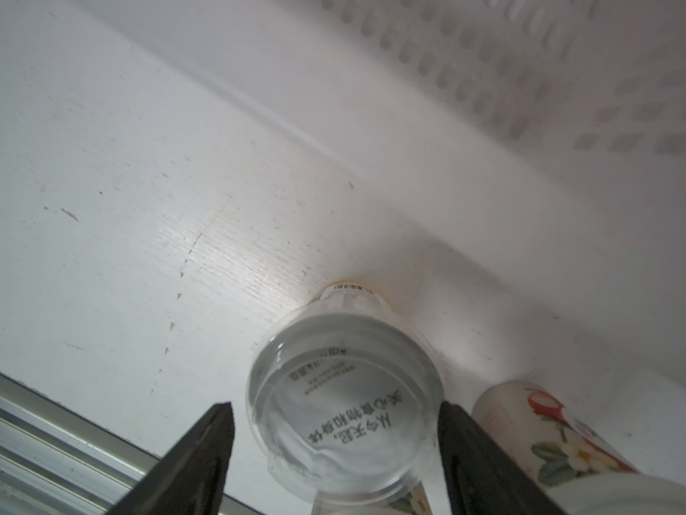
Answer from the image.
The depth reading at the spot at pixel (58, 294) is 15.8 cm.
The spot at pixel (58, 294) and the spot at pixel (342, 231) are 16.8 cm apart.
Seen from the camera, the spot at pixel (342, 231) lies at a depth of 14.6 cm.
